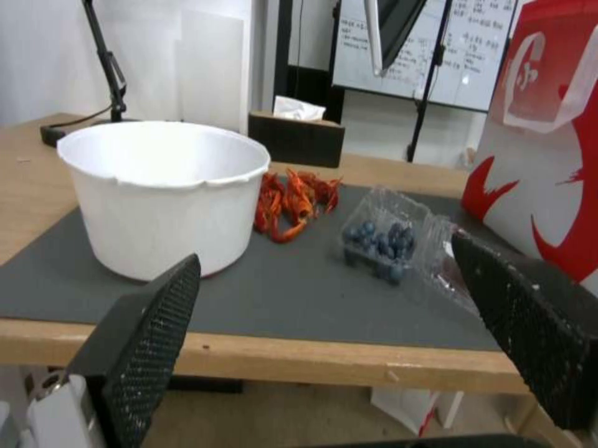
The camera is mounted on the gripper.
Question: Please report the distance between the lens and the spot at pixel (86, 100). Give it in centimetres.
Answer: 80.3

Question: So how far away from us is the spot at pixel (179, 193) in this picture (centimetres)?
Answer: 27.7

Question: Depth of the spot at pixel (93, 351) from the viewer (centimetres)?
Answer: 7.3

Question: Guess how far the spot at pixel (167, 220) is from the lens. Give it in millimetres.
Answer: 286

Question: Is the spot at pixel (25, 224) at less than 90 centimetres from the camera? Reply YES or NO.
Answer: YES

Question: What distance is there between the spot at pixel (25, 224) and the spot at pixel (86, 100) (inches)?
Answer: 21.4

